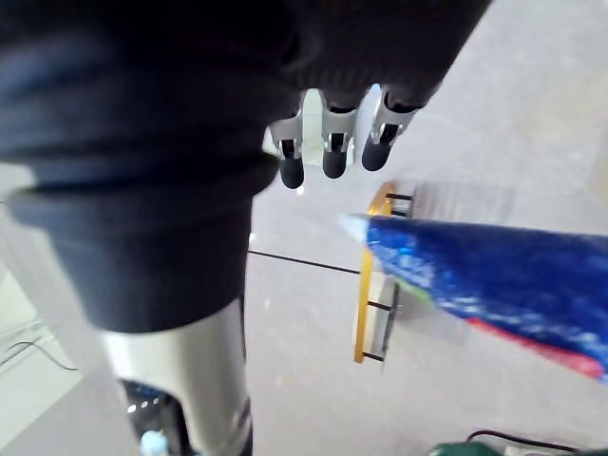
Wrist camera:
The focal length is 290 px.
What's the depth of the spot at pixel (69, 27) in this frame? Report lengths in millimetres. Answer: 36
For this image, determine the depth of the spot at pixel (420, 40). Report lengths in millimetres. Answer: 65
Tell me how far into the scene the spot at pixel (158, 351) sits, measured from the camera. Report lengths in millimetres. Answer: 65
